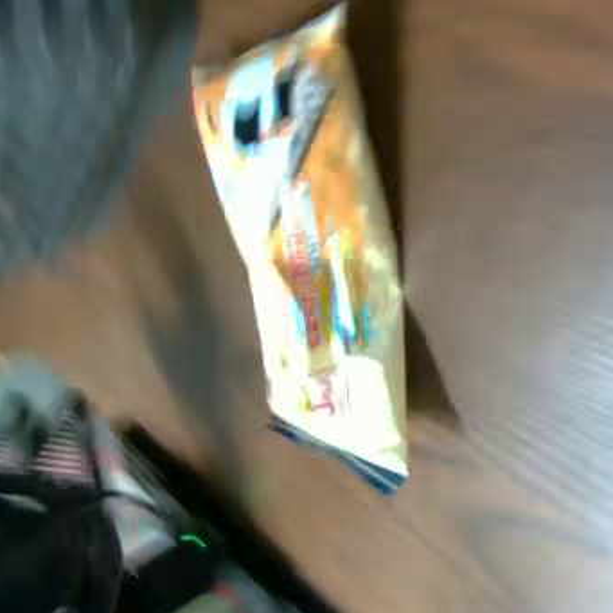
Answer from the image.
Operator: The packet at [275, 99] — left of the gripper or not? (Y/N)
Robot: Y.
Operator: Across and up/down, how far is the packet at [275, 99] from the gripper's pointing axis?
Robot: 0.049 meters to the left and 0.055 meters up.
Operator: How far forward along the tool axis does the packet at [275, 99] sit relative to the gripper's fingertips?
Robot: 0.181 meters.
